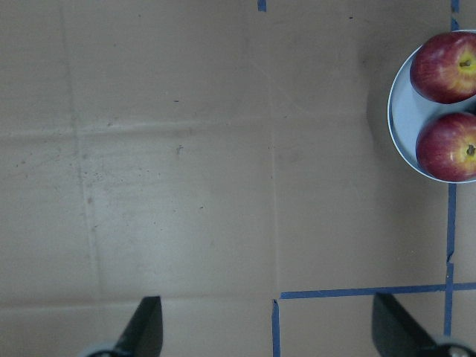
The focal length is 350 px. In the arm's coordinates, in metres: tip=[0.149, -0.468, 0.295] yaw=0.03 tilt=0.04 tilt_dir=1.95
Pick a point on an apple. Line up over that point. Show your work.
Apple: at (443, 65)
Going straight down, the gripper lands at: (253, 207)
Error right in the image ~ 0.202 m
Error up in the image ~ 0.160 m
Image right, in the arm's axes = (cos(yaw), sin(yaw)) = (cos(0.03), sin(0.03)) = (1.000, 0.030)
Image up, in the arm's axes = (-sin(yaw), cos(yaw)) = (-0.030, 1.000)
Move = error right * image right + error up * image up = 0.202 * (1.000, 0.030) + 0.160 * (-0.030, 1.000) = (0.197, 0.166) m
New position = tip + move = (0.149, -0.468) + (0.197, 0.166) = (0.346, -0.302) m
Distance to move = sqrt(0.197**2 + 0.166**2) = 0.258 m
Lined up already (within 0.02 m)? 0.258 >= 0.02, so no
